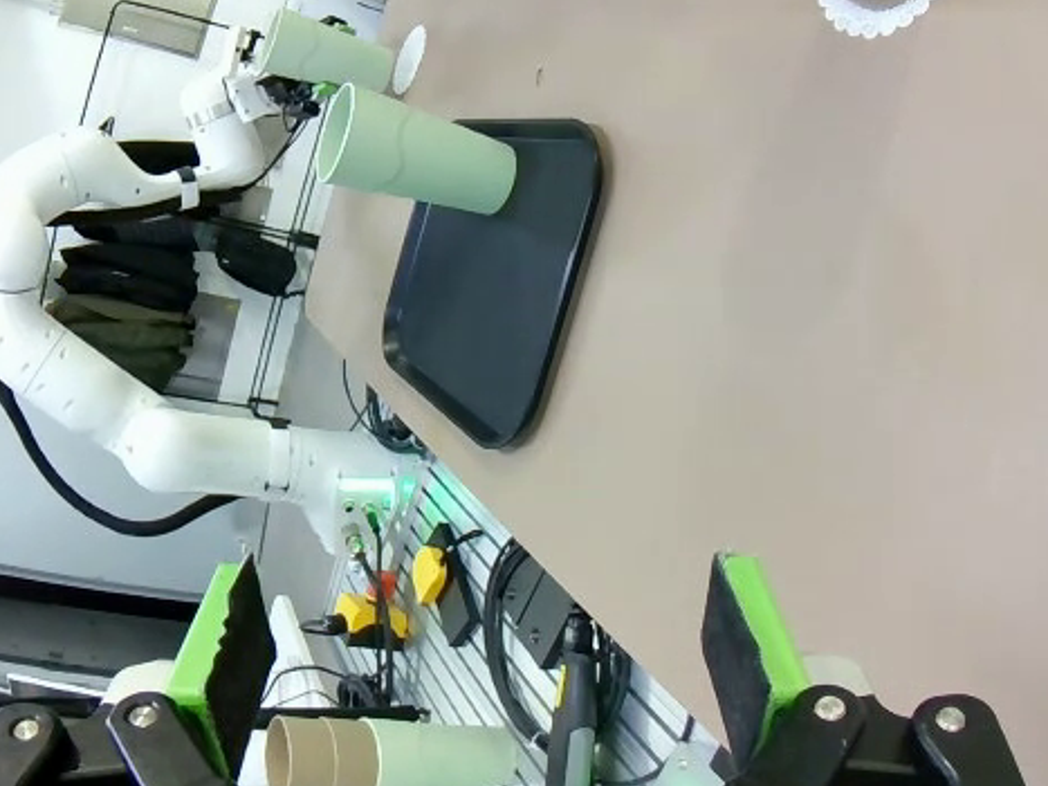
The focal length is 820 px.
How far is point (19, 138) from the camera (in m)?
3.80
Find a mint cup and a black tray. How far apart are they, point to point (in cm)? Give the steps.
Mint cup: at (380, 144), depth ~ 62.8 cm
Black tray: at (485, 284), depth ~ 71.2 cm
Gap in the image plane ~ 13.4 cm
Depth gap = 71.2 - 62.8 = 8.4 cm
Distance = sqrt(gap in the image plane**2 + depth gap**2) = sqrt(13.4**2 + 8.4**2) = 15.8 cm
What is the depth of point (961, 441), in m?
0.30
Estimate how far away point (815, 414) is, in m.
0.38
